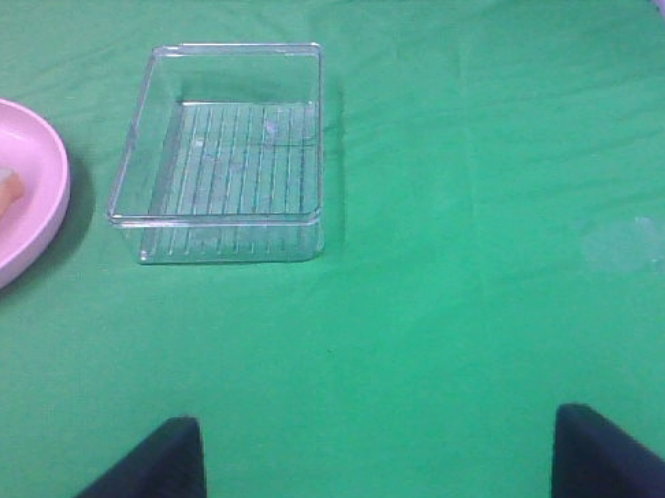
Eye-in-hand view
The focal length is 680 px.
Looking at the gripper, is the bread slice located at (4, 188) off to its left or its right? It's left for the bread slice located at (4, 188).
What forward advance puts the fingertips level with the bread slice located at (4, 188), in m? That'd be 0.362 m.
